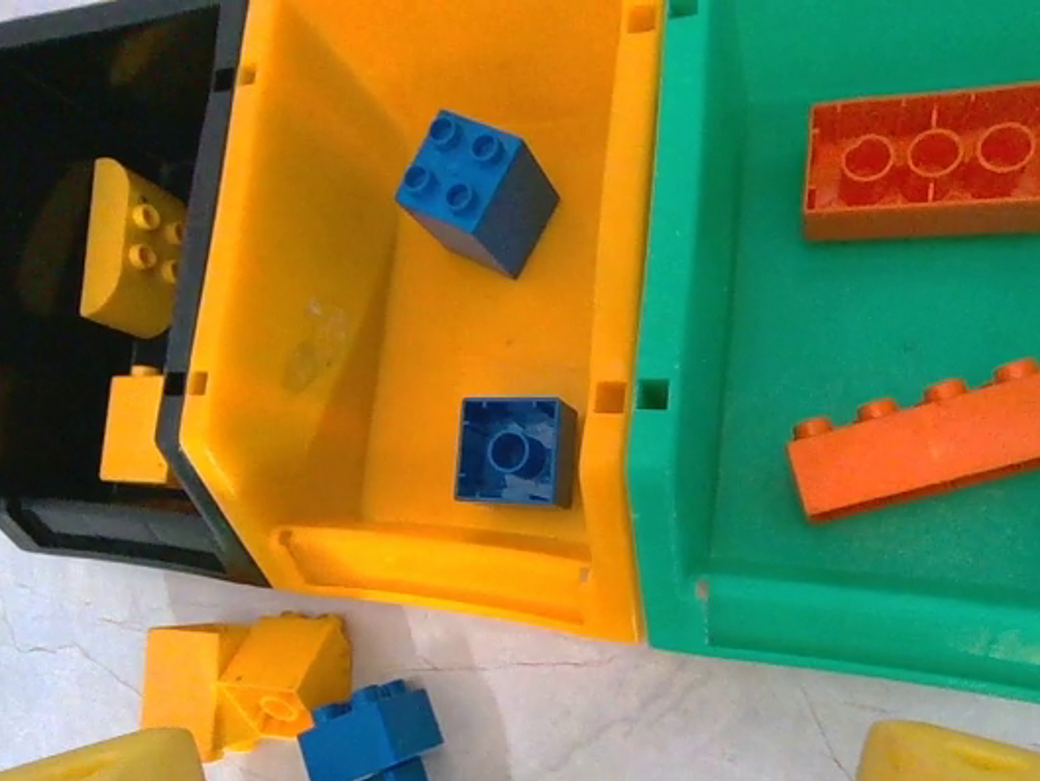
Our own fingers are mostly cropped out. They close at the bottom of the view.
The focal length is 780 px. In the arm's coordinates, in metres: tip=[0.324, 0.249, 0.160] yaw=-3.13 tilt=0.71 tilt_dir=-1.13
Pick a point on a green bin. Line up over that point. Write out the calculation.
Green bin: pixel (781, 591)
Where the gripper would land: (696, 675)
Offset right in the picture ≈ 0.027 m
Offset up in the picture ≈ 0.023 m
Picture right, in the arm's axes = (cos(yaw), sin(yaw)) = (cos(-3.13), sin(-3.13)) = (-1.000, -0.012)
Picture up, in the arm's axes = (-sin(yaw), cos(yaw)) = (0.012, -1.000)
Move = offset right × picture right + offset up × picture up = 0.027 × (-1.000, -0.012) + 0.023 × (0.012, -1.000) = (-0.027, -0.023) m
Target = tip + move = (0.324, 0.249) + (-0.027, -0.023) = (0.297, 0.226) m
Length of the move = √((-0.027)² + (-0.023)²) = 0.035 m
Already lined up (within 0.02 m)? 0.035 ≥ 0.02, so no
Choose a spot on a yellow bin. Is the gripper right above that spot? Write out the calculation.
Yellow bin: pixel (368, 337)
Where the gripper would land: (696, 675)
Offset right in the picture ≈ -0.104 m
Offset up in the picture ≈ 0.114 m
Picture right, in the arm's axes = (cos(yaw), sin(yaw)) = (cos(-3.13), sin(-3.13)) = (-1.000, -0.012)
Picture up, in the arm's axes = (-sin(yaw), cos(yaw)) = (0.012, -1.000)
Move = offset right × picture right + offset up × picture up = -0.104 × (-1.000, -0.012) + 0.114 × (0.012, -1.000) = (0.105, -0.113) m
Target = tip + move = (0.324, 0.249) + (0.105, -0.113) = (0.429, 0.136) m
Length of the move = √(0.105² + (-0.113)²) = 0.154 m
Lined up (within 0.02 m)? 0.154 ≥ 0.02, so no
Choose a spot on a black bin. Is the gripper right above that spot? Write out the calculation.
Black bin: pixel (73, 528)
Where the gripper would land: (696, 675)
Offset right in the picture ≈ -0.214 m
Offset up in the picture ≈ 0.051 m
Picture right, in the arm's axes = (cos(yaw), sin(yaw)) = (cos(-3.13), sin(-3.13)) = (-1.000, -0.012)
Picture up, in the arm's axes = (-sin(yaw), cos(yaw)) = (0.012, -1.000)
Move = offset right × picture right + offset up × picture up = -0.214 × (-1.000, -0.012) + 0.051 × (0.012, -1.000) = (0.215, -0.048) m
Target = tip + move = (0.324, 0.249) + (0.215, -0.048) = (0.539, 0.201) m
Length of the move = √(0.215² + (-0.048)²) = 0.220 m
Lined up (within 0.02 m)? 0.220 ≥ 0.02, so no
